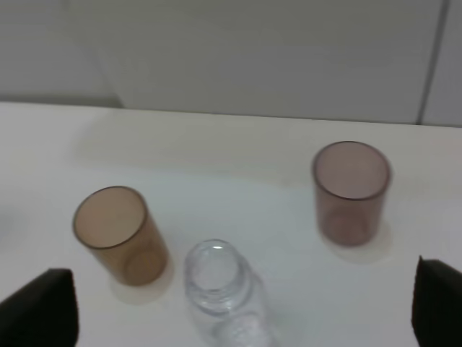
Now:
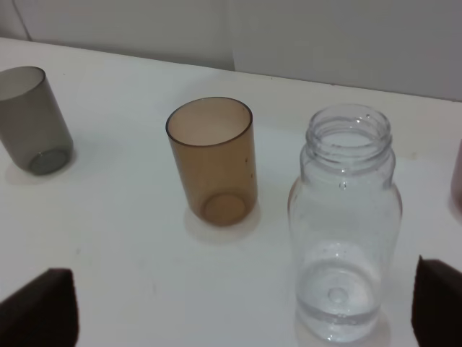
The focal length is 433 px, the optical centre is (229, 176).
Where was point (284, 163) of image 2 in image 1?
[184, 208]
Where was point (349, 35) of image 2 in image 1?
[218, 74]
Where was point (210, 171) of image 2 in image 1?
[122, 259]
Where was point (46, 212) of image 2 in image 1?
out of view
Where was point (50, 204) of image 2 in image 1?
out of view
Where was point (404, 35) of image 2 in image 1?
[262, 72]
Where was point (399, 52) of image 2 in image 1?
[261, 84]
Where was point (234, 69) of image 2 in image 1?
[122, 106]
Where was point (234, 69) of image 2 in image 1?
[123, 106]
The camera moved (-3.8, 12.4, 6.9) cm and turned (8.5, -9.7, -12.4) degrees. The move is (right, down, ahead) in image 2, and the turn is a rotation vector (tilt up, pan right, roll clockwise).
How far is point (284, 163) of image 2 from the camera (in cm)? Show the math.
In image 1: (184, 208)
Lens distortion: small
Without the rotation = (184, 208) rotated by (-8.5, 9.7, 12.4) degrees = (244, 270)
Parallax in y = 270 - 163 = 107 px
Pixels from centre = 270 - 176 = 94 px
Depth = (focal length * move down - pixels from centre * move ahead) / parallax = (433 * 12.4 - 94 * 6.9) / 107 = (5369.2 - 648.6) / 107 = 4720.6 / 107 = 44.1 cm
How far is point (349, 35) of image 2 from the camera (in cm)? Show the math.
In image 1: (218, 74)
Lens distortion: small
Without the rotation = (218, 74) rotated by (-8.5, 9.7, 12.4) degrees = (306, 147)
Parallax in y = 147 - 35 = 112 px
Pixels from centre = 147 - 176 = -29 px
Depth = (focal length * move down - pixels from centre * move ahead) / parallax = (433 * 12.4 - (-29) * 6.9) / 112 = (5369.2 - (-200.1)) / 112 = 5569.3 / 112 = 49.7 cm
